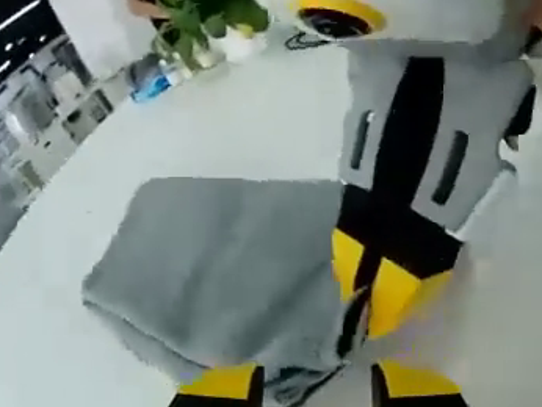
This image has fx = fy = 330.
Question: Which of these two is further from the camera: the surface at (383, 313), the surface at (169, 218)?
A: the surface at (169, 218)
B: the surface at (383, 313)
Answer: A

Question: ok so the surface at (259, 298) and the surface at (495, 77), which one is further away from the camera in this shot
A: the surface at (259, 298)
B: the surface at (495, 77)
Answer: A

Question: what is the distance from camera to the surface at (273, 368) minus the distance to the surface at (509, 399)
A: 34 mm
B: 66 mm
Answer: B

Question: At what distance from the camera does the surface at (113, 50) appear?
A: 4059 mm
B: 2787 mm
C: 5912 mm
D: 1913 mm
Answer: B

